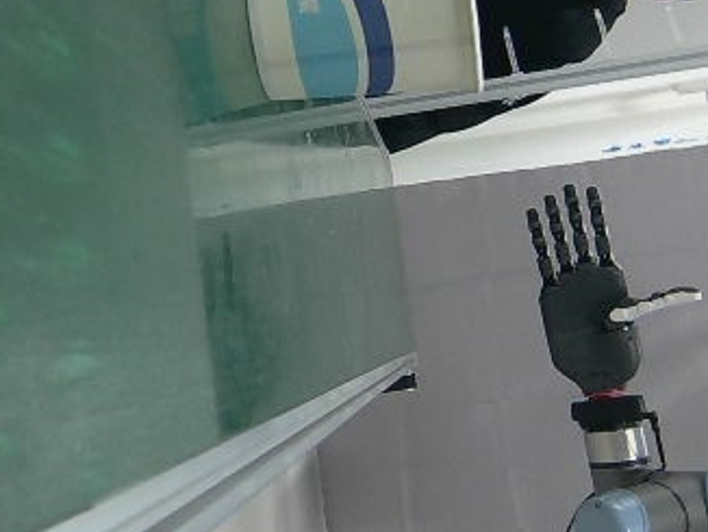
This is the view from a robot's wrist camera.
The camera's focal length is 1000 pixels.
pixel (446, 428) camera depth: 170.0 centimeters
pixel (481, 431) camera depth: 169.2 centimeters
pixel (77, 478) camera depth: 17.0 centimeters
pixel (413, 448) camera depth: 170.6 centimeters
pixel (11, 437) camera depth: 14.6 centimeters
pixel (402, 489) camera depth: 170.7 centimeters
